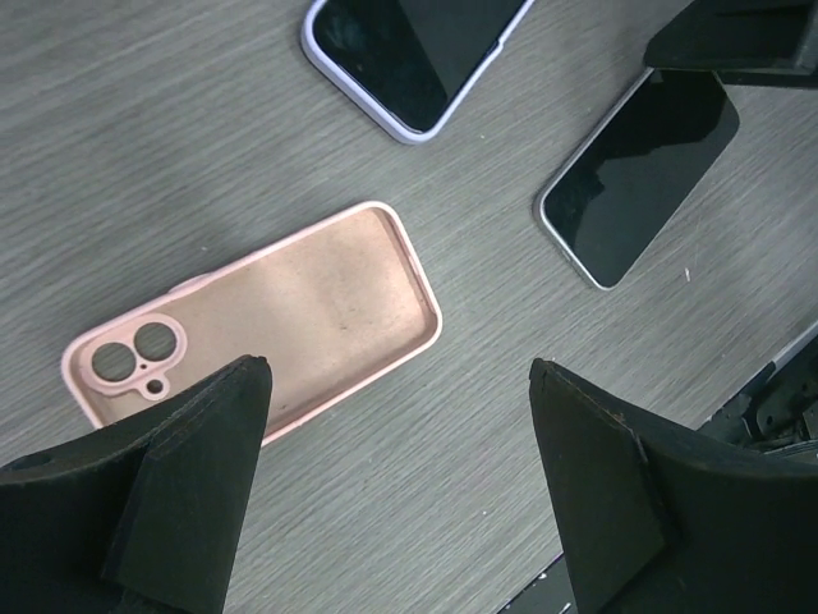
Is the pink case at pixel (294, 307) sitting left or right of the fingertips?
left

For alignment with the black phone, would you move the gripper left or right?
right

